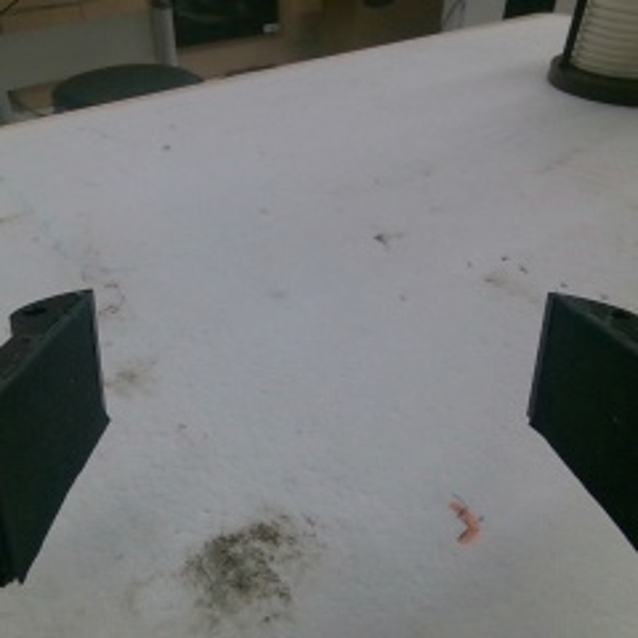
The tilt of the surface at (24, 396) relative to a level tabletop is 86 degrees.
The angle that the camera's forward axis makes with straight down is 52 degrees.
